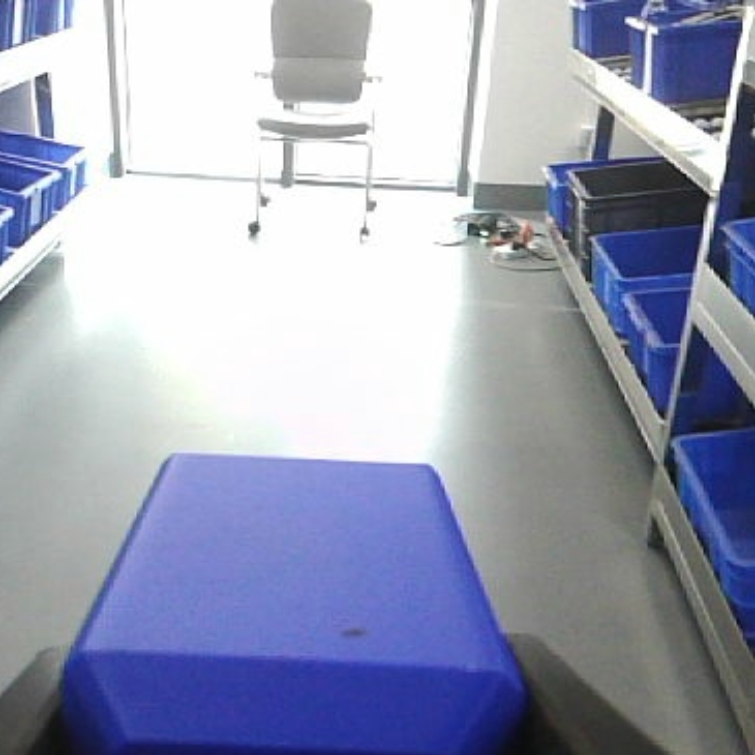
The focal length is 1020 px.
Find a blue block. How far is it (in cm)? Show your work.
Position in the image: (290, 677)
Endpoints: (67, 723), (516, 723)
Apparent size = 516 - 67 = 449 px
Real size ≈ 4.3 cm
Distance from the camera = focal length × real size / apparent size = 1020 × 4.3 / 449 = 9.8 cm
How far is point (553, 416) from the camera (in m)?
2.616
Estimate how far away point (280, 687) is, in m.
0.097
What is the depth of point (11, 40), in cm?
293.8
